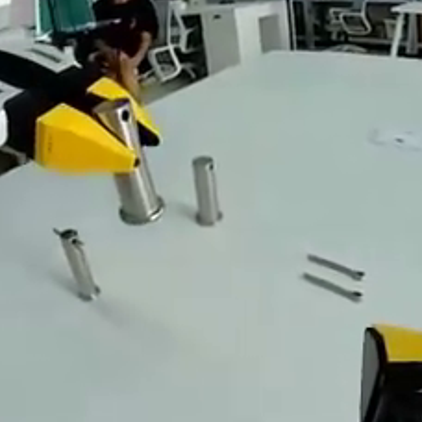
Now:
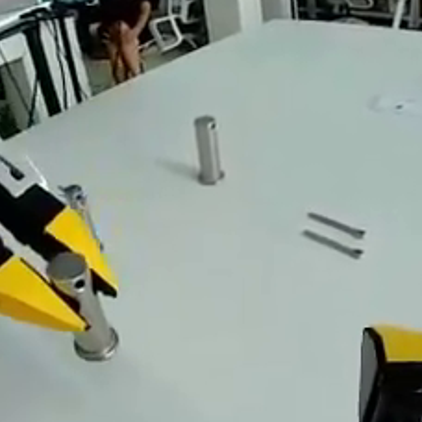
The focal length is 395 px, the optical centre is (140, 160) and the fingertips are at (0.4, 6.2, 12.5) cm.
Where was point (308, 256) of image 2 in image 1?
[307, 299]
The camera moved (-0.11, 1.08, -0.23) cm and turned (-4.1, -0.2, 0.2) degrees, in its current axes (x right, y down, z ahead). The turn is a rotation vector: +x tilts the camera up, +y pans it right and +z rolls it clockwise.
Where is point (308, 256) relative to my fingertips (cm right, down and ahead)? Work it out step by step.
In image 1: (307, 299)
Lens distortion: too large to triangulate
Depth by eye ≈ 26.8 cm
Right of the camera ≈ 12.5 cm
Down from the camera ≈ 7.1 cm
From the fingertips = (right, down, depth) - fingertips = (12.5, 7.1, 26.8) - (0.4, 6.2, 12.5) = (12.1, 0.9, 14.3) cm
Between the fingers? no
